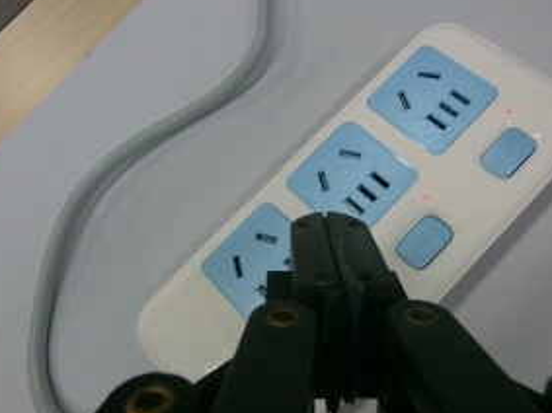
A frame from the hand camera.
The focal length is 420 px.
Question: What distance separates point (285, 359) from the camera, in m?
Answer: 0.060 m.

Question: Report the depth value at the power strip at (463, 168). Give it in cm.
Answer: 14.1 cm.

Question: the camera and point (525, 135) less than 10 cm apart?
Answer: No.

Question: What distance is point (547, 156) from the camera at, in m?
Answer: 0.137 m.

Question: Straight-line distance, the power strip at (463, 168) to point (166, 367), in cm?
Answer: 12.0 cm.

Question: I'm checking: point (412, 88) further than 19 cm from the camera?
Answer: No.

